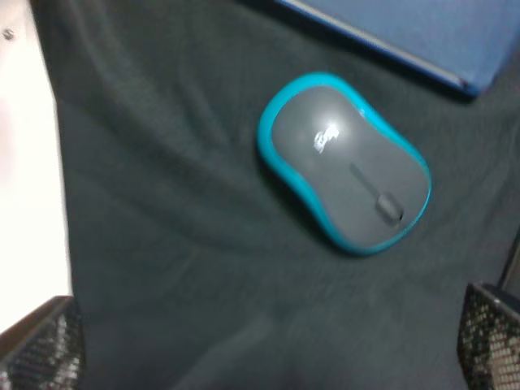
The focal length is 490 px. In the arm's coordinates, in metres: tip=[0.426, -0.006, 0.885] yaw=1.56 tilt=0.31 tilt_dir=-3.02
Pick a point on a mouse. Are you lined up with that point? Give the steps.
Mouse: pixel (360, 178)
Going straight down, the gripper lands at: (278, 229)
Gap right in the picture ≈ 0.040 m
Gap up in the picture ≈ 0.028 m
Picture right, in the arm's axes = (cos(yaw), sin(yaw)) = (cos(1.56), sin(1.56)) = (0.011, 1.000)
Picture up, in the arm's axes = (-sin(yaw), cos(yaw)) = (-1.000, 0.011)
Move = gap right · picture right + gap up · picture up = 0.040 · (0.011, 1.000) + 0.028 · (-1.000, 0.011) = (-0.028, 0.040) m
Goal = tip + move = (0.426, -0.006) + (-0.028, 0.040) = (0.398, 0.034) m
Distance to move = √((-0.028)² + 0.040²) = 0.049 m
Lined up (within 0.02 m)? 0.049 ≥ 0.02, so no
